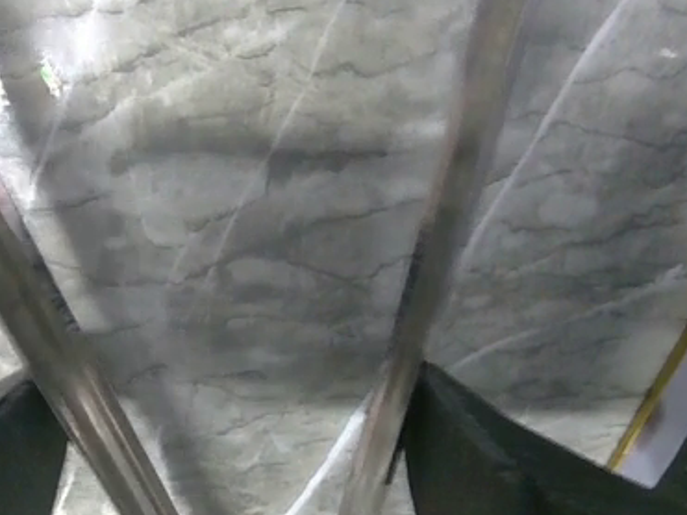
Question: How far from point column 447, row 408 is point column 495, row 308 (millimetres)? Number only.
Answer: 33

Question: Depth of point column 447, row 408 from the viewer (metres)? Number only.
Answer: 0.118

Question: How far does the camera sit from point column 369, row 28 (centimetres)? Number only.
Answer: 11.7

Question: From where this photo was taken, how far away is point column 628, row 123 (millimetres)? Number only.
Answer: 128

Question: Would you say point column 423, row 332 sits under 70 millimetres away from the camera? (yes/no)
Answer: No.

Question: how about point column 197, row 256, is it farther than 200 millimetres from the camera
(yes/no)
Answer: No.

